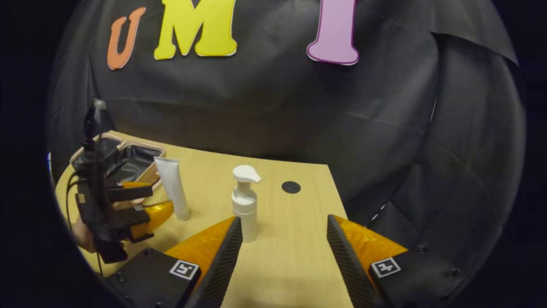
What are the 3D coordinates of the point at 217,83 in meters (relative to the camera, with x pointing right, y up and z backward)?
(-0.176, 0.250, -0.604)

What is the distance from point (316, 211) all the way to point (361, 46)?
0.577 m

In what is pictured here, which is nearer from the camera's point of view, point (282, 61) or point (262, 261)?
point (262, 261)

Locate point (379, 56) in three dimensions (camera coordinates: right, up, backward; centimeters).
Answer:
(34.3, 35.7, -54.3)

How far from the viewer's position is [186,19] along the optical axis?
51.2 cm

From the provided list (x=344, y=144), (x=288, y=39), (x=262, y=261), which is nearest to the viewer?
(x=262, y=261)

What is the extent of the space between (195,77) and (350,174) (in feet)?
2.277

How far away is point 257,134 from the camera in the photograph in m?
0.708

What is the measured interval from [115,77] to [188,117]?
0.440 meters

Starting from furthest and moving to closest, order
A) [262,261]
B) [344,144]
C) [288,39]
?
[344,144] → [288,39] → [262,261]

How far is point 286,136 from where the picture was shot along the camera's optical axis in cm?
70.2

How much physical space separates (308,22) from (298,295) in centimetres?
76.8

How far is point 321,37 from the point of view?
51.3 centimetres

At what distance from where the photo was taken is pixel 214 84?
0.608 metres

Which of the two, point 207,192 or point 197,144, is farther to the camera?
point 197,144

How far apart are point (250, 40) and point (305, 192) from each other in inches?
21.50

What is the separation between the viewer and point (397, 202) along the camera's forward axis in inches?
33.28

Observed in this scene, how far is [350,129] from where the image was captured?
669mm

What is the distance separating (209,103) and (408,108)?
704 millimetres

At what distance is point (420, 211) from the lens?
720mm

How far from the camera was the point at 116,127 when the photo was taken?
2.553ft

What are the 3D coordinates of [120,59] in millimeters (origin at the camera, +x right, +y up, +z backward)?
(-643, 431, -596)
